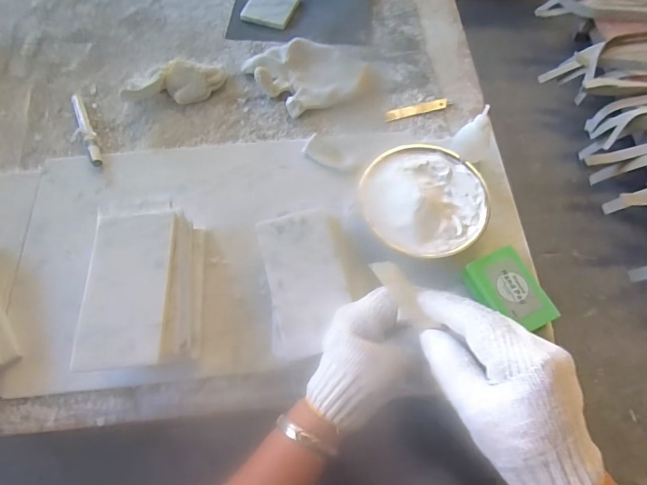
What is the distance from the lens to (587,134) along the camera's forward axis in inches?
58.05

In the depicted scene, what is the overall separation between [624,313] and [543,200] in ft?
1.557

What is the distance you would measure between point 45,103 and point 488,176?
2.090ft

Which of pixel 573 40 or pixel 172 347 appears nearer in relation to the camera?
pixel 172 347

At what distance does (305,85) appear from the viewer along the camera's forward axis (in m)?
0.593

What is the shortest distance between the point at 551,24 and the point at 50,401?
216.4 centimetres

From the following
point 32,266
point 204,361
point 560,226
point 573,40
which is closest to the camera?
point 204,361

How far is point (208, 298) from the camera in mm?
459

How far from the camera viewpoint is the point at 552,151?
1.561 metres

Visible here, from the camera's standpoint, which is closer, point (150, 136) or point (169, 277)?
point (169, 277)

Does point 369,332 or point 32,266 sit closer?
point 369,332

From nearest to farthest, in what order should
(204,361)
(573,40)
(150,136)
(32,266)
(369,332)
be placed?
(369,332) < (204,361) < (32,266) < (150,136) < (573,40)

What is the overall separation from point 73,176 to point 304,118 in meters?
0.313

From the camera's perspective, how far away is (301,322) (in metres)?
0.395

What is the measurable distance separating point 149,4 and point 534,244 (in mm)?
1408

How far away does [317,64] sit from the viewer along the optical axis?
0.596 meters

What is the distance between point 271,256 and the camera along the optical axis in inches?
16.82

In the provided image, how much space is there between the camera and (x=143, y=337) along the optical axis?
1.211ft

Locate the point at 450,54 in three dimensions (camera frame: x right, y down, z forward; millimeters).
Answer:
(201, -295, 631)

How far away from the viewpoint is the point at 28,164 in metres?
0.558

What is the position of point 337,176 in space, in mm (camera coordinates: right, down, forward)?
(19, -86, 530)

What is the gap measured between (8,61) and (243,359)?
58.8 cm

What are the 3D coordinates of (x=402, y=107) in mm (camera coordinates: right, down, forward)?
(115, -195, 584)
